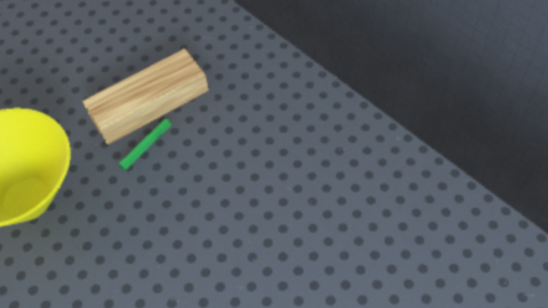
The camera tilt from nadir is 32 deg.
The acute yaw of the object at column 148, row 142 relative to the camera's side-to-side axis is 52 deg.
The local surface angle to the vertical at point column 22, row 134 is 30 deg.
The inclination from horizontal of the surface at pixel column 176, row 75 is 0 deg.
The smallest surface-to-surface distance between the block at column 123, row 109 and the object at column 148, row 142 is 8 millimetres.
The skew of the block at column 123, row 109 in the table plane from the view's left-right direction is 33 deg.
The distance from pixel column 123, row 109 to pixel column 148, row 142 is 35 millimetres.
